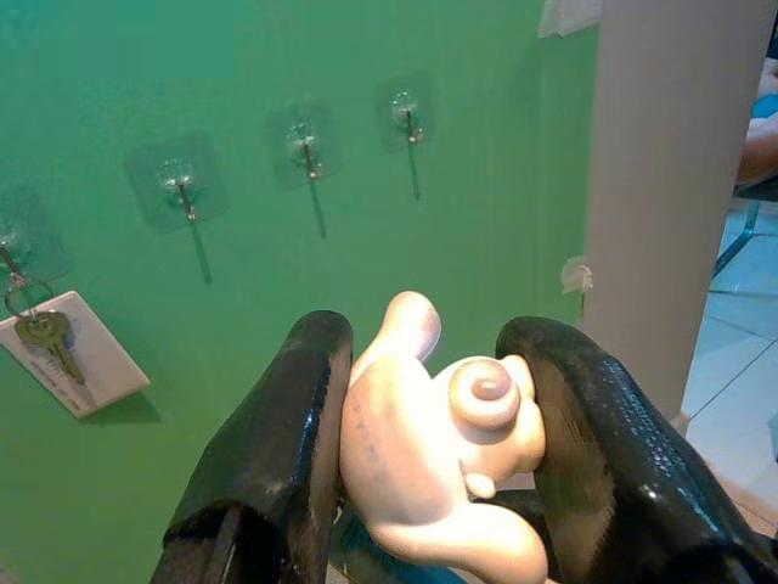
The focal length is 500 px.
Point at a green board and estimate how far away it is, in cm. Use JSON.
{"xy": [103, 79], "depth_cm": 26.9}
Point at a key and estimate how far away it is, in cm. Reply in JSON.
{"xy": [44, 329], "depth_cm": 28.2}
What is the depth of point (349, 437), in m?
0.08
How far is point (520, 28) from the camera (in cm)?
42.2
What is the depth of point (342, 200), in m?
0.38
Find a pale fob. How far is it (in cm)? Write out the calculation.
Position in the image: (428, 444)
Endpoints: (342, 442), (544, 435)
Span in the image = √((544 - 342)² + (442 - 435)²) = 202 px
Actual span ≈ 3.2 cm
Depth = focal length · actual span / span in the image = 500 · 3.2 / 202 = 7.9 cm
